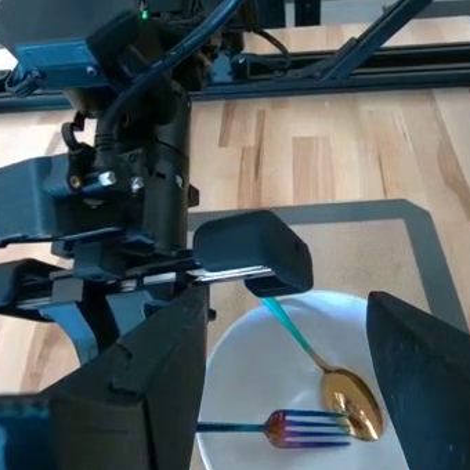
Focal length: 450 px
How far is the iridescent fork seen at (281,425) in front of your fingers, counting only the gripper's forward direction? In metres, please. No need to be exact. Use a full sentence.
For the fingertips to be even with the iridescent fork seen at (281,425), the arm must advance 0.13 metres.
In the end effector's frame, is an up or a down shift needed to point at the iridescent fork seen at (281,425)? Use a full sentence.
In the gripper's own frame, pointing straight at the iridescent fork seen at (281,425) requires the gripper to move down.
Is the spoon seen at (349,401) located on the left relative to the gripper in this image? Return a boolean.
false
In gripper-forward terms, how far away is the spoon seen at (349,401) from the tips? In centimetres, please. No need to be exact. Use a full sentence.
The along-axis distance from the fingertips to the spoon seen at (349,401) works out to 15 centimetres.
